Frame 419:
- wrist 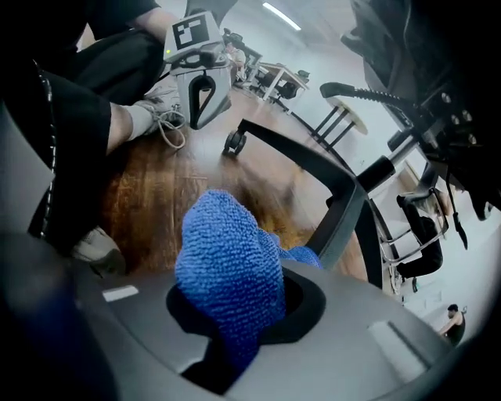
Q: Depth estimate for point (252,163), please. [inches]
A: Roughly 14in.
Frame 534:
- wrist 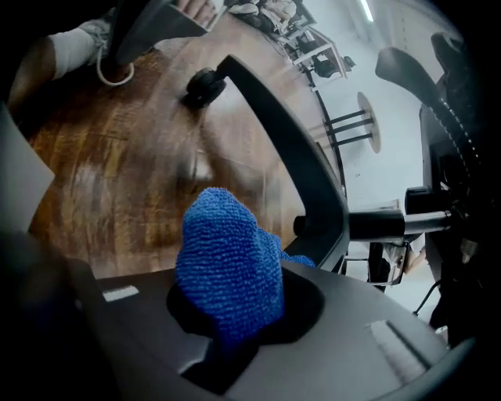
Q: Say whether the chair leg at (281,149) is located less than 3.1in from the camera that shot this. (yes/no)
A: No.
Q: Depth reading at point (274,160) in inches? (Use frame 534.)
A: Roughly 13in.
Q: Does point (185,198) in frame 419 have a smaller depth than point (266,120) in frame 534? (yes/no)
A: No.
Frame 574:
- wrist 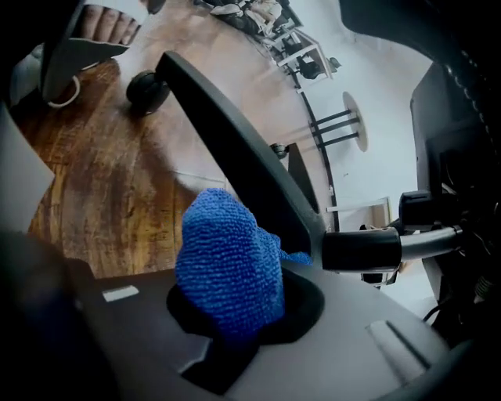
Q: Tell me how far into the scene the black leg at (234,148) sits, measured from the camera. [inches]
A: Roughly 4in.
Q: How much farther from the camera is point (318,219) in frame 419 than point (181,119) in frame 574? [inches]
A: 7in.
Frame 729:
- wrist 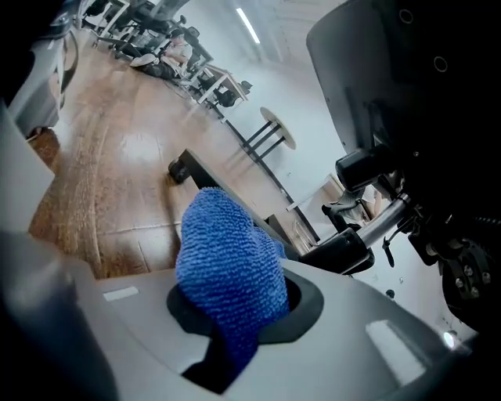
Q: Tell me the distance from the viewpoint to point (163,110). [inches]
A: Roughly 20in.
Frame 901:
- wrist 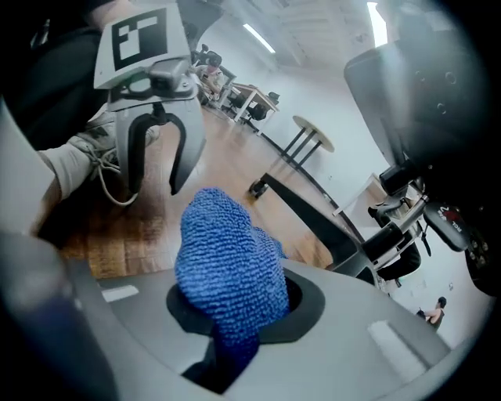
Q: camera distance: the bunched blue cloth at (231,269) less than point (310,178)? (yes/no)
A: Yes.
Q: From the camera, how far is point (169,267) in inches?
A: Roughly 5in.
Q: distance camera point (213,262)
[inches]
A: Roughly 2in.
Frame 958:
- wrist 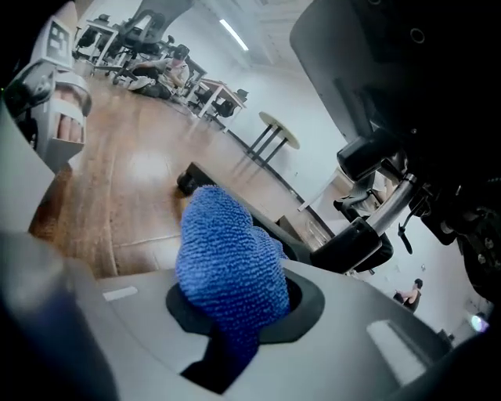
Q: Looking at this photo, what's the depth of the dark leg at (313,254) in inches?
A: Roughly 6in.
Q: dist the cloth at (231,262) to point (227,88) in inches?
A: Roughly 108in.
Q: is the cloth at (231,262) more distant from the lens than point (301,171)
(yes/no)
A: No.
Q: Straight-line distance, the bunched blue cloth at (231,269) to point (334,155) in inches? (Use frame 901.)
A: Roughly 114in.
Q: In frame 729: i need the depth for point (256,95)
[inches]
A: Roughly 98in.
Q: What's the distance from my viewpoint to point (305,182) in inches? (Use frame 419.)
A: Roughly 18in.
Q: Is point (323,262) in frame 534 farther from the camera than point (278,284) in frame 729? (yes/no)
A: Yes.
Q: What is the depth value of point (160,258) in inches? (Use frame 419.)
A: Roughly 5in.
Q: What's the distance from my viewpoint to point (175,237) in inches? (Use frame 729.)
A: Roughly 8in.
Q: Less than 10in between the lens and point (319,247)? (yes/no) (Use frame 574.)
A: Yes.
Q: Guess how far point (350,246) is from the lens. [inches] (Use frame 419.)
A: Roughly 15in.
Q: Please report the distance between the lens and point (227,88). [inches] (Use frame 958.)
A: Roughly 69in.
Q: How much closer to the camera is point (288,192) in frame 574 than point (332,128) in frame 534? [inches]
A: 64in.
